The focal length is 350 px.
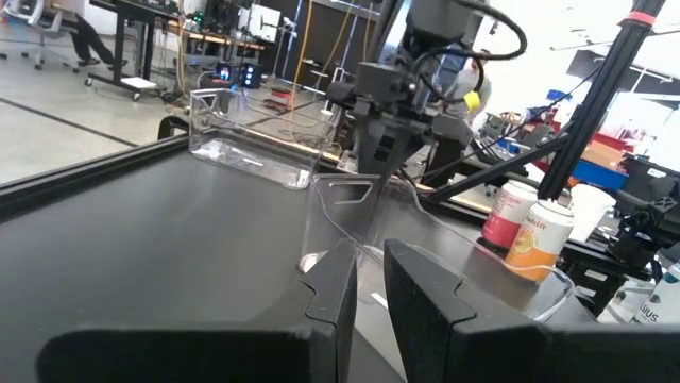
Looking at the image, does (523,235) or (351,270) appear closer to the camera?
(351,270)

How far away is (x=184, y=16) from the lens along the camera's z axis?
3.561 metres

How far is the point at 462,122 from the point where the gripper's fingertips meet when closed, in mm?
301

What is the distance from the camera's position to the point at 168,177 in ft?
1.758

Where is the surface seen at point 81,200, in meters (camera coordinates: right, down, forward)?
(-0.316, 0.006, 0.412)

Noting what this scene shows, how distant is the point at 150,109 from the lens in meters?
4.034

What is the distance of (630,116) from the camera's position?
3.849 m

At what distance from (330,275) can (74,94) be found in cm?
480.8

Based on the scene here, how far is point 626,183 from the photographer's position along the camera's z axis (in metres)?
4.246

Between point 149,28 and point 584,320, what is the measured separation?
15.776 ft

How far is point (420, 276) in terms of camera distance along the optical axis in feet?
0.249

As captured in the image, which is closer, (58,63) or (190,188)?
(190,188)

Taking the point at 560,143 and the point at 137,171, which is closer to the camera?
the point at 137,171

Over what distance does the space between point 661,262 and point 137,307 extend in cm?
106.0

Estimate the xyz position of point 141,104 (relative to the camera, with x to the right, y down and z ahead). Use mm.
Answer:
(-2392, -1079, 4068)

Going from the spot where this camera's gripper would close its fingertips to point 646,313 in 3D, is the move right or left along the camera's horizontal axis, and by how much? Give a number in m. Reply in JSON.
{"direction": "right", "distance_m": 0.291}

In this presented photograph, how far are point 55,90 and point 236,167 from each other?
4311 millimetres

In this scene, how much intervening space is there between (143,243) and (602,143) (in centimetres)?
493.3

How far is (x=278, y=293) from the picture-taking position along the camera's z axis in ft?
1.139

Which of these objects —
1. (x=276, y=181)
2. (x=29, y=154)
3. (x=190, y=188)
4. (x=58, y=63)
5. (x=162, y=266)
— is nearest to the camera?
(x=162, y=266)

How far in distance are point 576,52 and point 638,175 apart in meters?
1.890

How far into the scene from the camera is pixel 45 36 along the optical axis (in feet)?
14.380

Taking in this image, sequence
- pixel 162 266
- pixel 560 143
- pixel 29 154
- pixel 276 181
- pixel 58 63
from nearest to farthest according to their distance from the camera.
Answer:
pixel 162 266
pixel 276 181
pixel 560 143
pixel 29 154
pixel 58 63

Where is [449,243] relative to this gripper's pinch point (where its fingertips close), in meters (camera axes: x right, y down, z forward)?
(0.184, 0.067, 0.513)

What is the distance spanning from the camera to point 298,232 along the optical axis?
0.474 metres

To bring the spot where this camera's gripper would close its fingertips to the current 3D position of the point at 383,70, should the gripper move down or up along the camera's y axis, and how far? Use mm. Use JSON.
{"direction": "up", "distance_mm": 139}

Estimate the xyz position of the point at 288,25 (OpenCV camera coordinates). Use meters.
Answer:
(-0.550, -1.728, 3.476)
